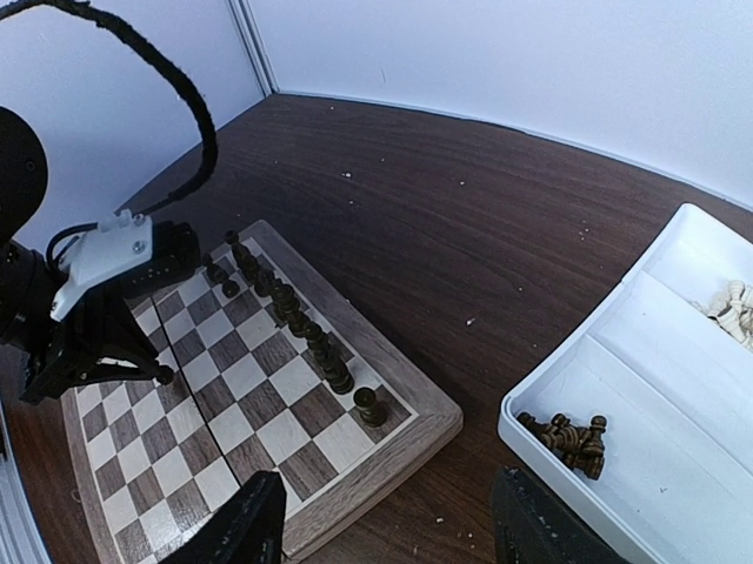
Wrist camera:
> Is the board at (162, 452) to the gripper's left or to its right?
Left.
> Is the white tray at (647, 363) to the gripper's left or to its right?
Right.
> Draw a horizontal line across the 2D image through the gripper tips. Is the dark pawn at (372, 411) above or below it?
Above.
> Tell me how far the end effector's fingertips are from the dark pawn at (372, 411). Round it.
14 cm.
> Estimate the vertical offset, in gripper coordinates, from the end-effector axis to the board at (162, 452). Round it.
Down by 13 cm.
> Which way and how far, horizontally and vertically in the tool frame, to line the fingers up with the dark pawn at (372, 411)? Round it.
Left by 1 cm / down by 8 cm.
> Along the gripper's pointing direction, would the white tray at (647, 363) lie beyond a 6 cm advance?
Yes.
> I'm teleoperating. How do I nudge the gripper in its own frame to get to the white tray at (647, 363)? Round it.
Right by 19 cm / down by 7 cm / forward by 14 cm.
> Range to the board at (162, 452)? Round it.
25 cm.
